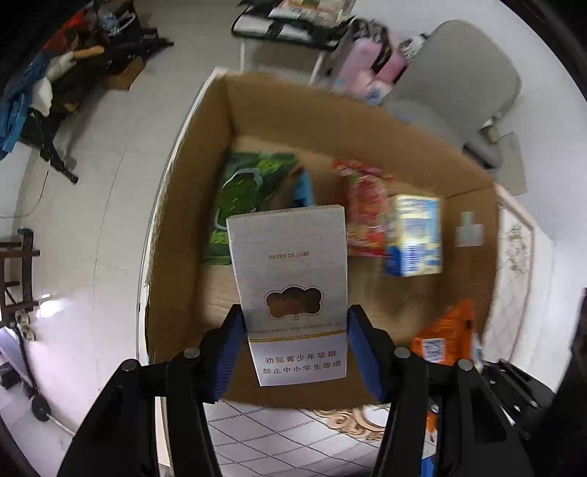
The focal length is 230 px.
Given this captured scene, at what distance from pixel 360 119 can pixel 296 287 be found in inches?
7.85

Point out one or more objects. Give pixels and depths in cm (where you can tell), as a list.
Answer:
- open cardboard box [176,235]: 17.1 cm
- silver cigarette carton [289,271]: 10.5 cm
- grey chair [458,84]

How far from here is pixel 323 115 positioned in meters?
0.212

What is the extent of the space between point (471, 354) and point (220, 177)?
312 mm

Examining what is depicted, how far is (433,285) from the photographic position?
1.056ft

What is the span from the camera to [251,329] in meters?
0.110

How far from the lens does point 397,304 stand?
12.33 inches

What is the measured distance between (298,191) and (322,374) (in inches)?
7.53

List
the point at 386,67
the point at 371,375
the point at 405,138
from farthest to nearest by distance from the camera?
the point at 386,67, the point at 405,138, the point at 371,375

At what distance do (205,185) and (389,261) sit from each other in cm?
24.5

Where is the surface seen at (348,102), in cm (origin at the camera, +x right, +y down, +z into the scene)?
(5.0, -14.7, 18.5)

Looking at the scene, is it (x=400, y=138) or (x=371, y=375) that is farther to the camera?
(x=400, y=138)

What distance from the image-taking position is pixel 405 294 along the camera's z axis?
1.033ft

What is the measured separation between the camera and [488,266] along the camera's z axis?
230 millimetres

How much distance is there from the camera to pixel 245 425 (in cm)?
27.1

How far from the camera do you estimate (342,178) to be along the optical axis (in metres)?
0.283

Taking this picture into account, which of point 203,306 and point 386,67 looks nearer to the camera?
point 203,306

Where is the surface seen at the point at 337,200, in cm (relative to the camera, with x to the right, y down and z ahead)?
(5.2, -6.6, 28.5)
